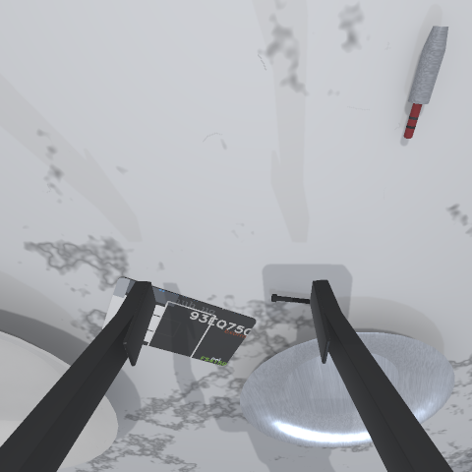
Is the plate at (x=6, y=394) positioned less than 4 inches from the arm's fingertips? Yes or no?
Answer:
No
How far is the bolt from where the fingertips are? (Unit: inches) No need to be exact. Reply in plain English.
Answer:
approx 2 inches
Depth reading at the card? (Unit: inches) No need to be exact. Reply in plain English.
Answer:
8 inches or so.
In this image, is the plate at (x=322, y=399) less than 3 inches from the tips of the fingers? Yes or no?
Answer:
No
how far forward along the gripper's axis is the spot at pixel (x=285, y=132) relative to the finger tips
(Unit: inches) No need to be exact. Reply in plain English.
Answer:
Estimated 1 inch.
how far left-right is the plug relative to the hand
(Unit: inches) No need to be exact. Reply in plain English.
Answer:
I'd say 3 inches to the right.
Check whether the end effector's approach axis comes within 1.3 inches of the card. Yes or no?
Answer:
No
